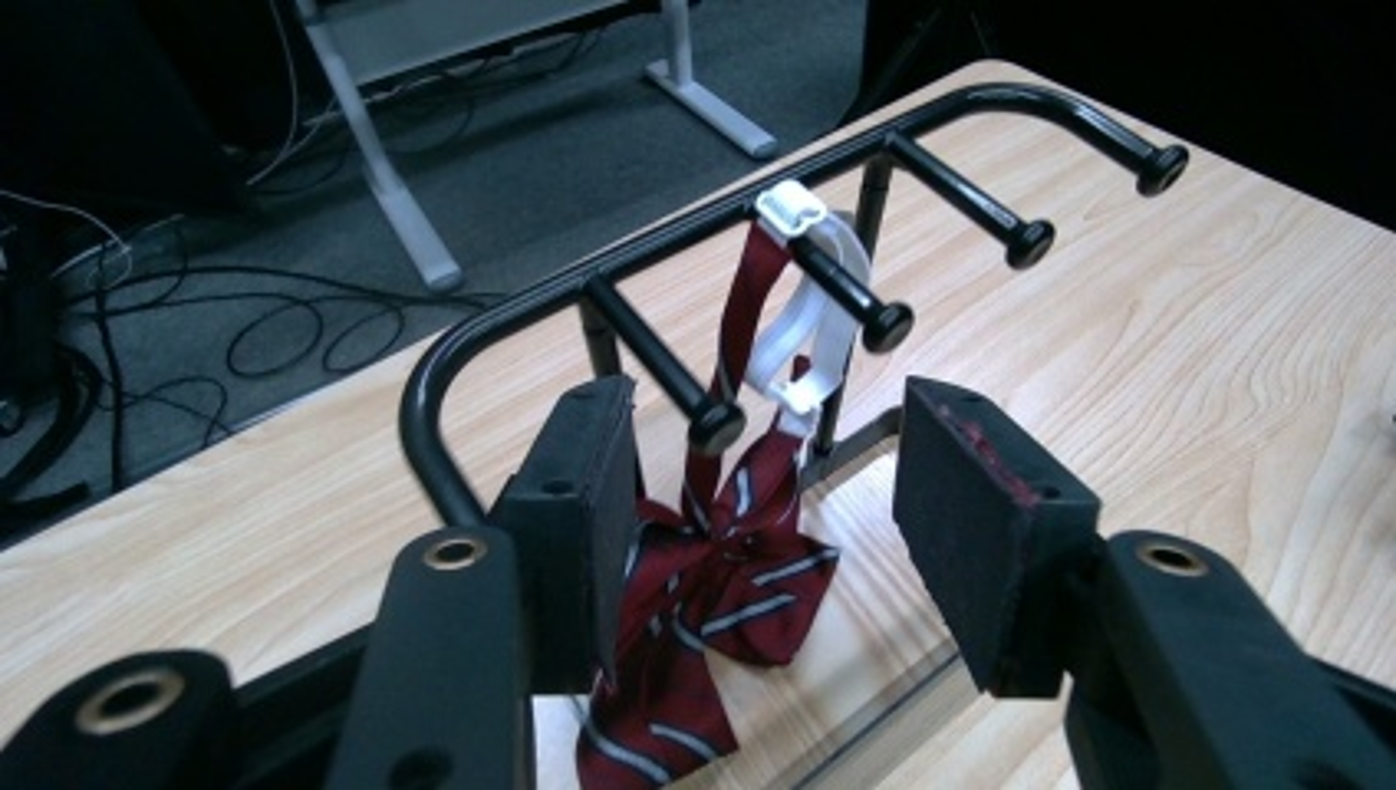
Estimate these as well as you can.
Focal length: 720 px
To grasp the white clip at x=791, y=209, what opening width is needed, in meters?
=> ~0.013m
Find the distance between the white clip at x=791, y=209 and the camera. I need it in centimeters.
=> ~15.7cm
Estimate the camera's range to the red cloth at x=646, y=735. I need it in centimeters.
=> ~24.5cm
